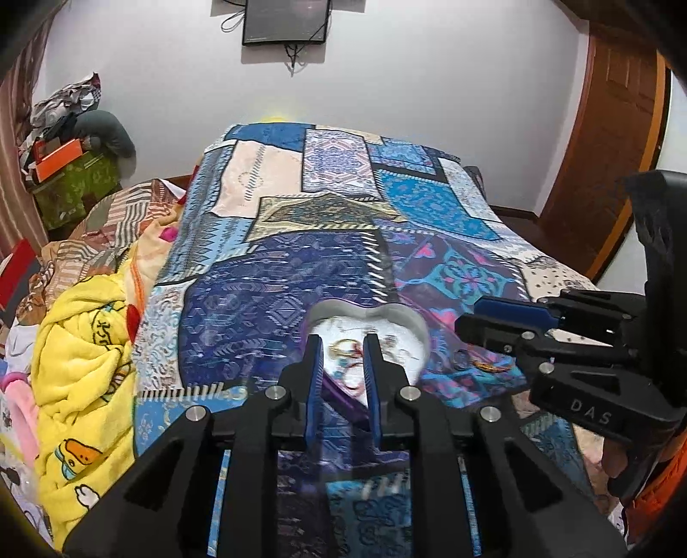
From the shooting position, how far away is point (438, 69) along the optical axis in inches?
41.49

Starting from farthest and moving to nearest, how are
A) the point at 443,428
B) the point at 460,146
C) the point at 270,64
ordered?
the point at 460,146 → the point at 270,64 → the point at 443,428

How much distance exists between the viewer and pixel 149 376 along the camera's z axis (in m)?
0.205

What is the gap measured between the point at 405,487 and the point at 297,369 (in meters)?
0.124

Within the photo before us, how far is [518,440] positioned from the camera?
0.052m

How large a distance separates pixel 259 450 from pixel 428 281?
0.248 m

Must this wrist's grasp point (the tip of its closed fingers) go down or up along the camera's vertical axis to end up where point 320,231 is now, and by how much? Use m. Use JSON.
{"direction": "up", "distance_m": 0.089}

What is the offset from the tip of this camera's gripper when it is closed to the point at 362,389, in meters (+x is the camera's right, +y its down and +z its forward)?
(0.013, 0.043, 0.039)

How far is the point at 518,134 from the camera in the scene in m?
1.353

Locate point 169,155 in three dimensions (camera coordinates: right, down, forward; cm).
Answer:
(-100.8, -70.1, 115.2)

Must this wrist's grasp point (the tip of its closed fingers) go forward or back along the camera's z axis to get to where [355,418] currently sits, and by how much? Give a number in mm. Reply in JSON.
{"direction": "forward", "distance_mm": 33}

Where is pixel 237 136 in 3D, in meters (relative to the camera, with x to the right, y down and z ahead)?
(-0.269, -0.353, 0.555)

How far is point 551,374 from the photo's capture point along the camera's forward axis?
2.94 inches

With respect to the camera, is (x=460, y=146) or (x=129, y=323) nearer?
(x=129, y=323)

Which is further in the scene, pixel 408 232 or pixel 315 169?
pixel 315 169

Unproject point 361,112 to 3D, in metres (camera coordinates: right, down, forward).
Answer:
(0.093, -0.888, 1.223)

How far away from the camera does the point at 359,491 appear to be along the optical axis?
0.413ft

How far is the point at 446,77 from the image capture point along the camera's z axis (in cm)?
108.8

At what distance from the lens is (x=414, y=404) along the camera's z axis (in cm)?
7.4

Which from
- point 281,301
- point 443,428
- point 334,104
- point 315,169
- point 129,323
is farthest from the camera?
point 334,104

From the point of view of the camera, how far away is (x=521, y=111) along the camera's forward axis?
1.223m

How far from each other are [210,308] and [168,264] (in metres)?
0.157

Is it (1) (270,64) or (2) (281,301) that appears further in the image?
(1) (270,64)

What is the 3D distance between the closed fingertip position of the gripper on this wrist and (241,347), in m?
0.110

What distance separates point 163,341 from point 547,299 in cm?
32.9

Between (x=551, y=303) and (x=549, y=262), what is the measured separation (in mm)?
331

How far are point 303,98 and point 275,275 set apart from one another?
127.1cm
